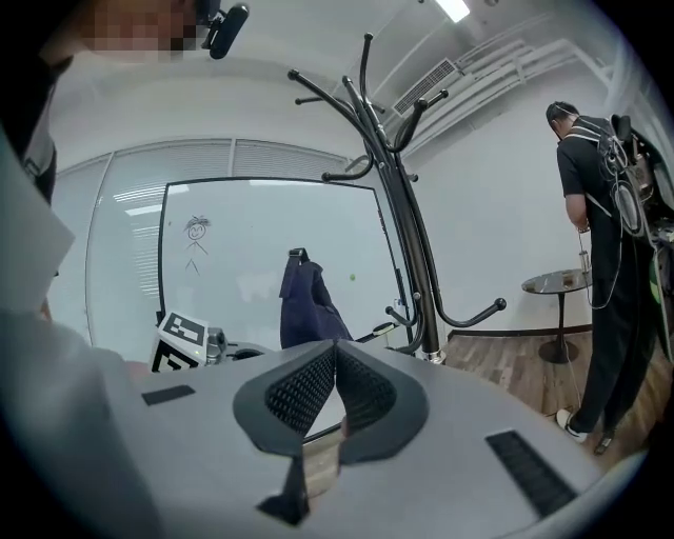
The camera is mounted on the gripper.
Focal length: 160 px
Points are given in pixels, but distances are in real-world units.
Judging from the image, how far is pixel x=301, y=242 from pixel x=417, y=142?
~221.5 cm.
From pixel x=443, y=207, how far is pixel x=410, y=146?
~97.5 cm.
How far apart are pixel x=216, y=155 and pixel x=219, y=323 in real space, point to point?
~118.0 cm.
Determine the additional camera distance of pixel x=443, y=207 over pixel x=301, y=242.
~109.7 cm.
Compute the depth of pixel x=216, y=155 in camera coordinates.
~85.9 cm.
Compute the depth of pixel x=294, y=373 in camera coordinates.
~6.7 cm.
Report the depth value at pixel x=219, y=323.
~51.8 cm.
